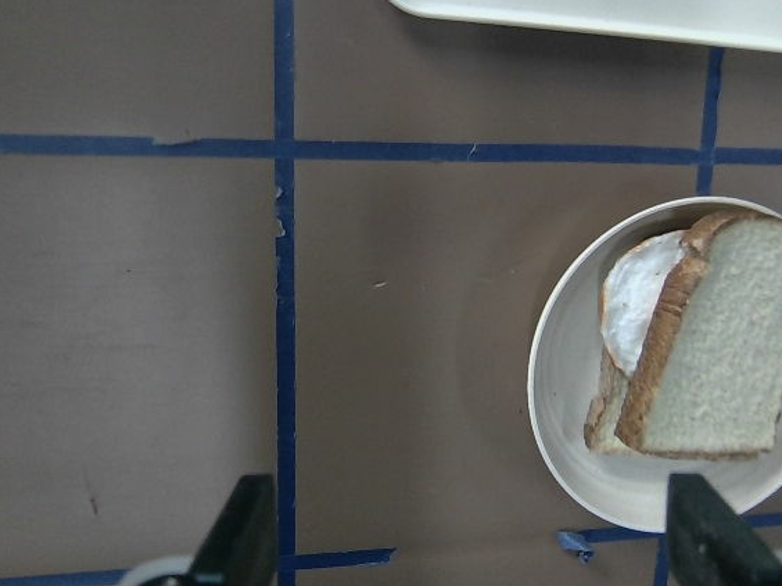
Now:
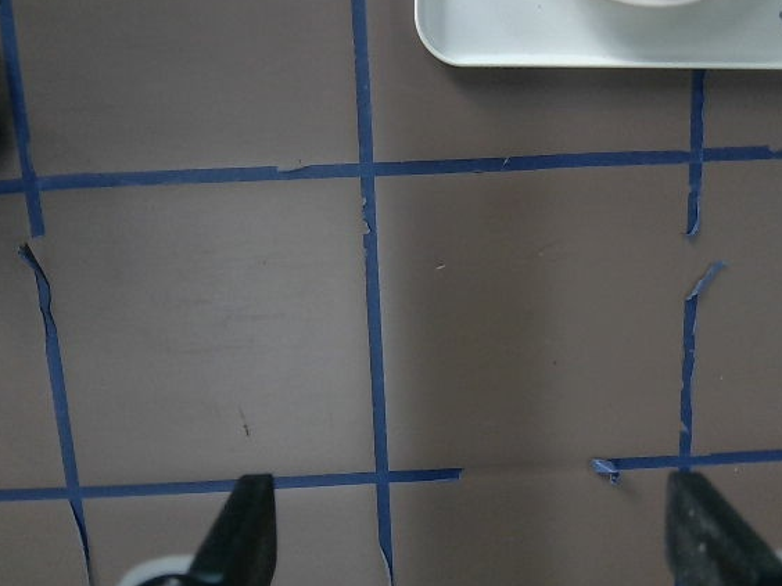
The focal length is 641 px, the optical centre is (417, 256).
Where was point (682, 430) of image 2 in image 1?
hidden
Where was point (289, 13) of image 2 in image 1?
out of view
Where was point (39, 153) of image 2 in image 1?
out of view
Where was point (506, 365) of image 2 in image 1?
[457, 420]
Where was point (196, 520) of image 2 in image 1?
out of view
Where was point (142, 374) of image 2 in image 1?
out of view
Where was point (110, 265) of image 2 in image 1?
out of view
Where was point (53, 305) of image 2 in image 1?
out of view
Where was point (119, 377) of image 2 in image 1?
out of view
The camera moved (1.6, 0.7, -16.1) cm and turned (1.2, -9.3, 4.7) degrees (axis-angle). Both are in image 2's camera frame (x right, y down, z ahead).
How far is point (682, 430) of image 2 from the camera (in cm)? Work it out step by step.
Match in image 1: hidden, so can't triangulate
Estimated depth ≈ 50.6 cm
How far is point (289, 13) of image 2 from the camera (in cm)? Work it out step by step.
Match in image 1: out of view, so can't triangulate
Estimated depth ≈ 45.1 cm
